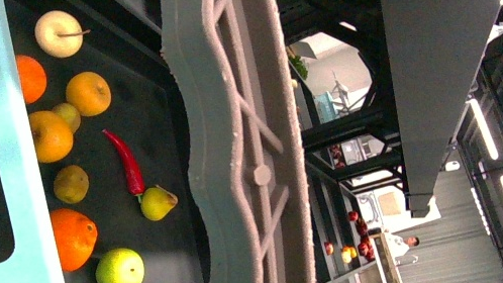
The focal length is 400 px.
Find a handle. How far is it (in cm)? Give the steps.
Pixel: (244, 201)
Endpoints: (194, 198), (307, 178)
Span in pixels = √((307 − 194)² + (198 − 178)²) = 115 px
Real span ≈ 2.0 cm
Depth = focal length × real span / span in pixels = 400 × 2.0 / 115 = 7.0 cm
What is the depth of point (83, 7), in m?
0.77
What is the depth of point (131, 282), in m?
0.68
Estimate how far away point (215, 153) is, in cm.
6.8
